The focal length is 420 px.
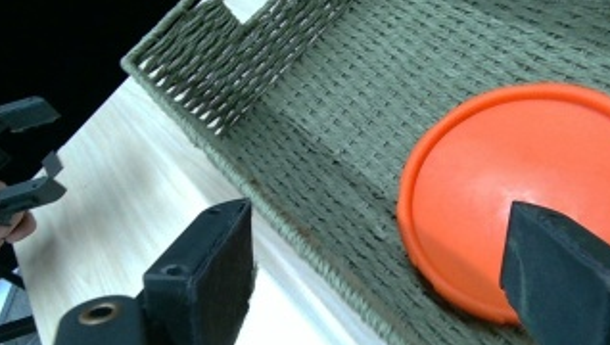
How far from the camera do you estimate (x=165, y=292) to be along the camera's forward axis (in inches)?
2.68

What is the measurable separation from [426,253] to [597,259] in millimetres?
180

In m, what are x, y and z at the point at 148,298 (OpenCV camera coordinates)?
(-0.025, 0.021, 0.069)

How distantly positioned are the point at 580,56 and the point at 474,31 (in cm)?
8.1

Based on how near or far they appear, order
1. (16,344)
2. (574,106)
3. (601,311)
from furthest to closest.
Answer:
(16,344), (574,106), (601,311)

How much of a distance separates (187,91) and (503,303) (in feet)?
0.940

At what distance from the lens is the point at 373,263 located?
0.903 ft

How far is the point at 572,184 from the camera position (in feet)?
0.741

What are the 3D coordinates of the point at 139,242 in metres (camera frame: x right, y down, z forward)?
(-0.156, 0.067, 0.405)

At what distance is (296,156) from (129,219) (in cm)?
19.2

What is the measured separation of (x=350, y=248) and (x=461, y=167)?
9.3 centimetres

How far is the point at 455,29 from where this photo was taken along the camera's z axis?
13.24 inches

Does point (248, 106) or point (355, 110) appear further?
point (248, 106)

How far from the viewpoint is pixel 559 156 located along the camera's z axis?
236mm

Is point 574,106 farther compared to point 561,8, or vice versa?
point 561,8

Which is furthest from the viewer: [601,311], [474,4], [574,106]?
[474,4]

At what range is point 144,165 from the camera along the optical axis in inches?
18.01

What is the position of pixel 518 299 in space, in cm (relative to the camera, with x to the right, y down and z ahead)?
(4.8, 2.9, 8.9)

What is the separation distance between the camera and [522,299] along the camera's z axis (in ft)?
0.288

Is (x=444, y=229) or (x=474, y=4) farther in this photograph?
(x=474, y=4)

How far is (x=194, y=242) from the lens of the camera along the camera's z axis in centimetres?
8.0

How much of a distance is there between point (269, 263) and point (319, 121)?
0.126 meters

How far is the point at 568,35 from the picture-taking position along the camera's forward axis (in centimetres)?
28.5
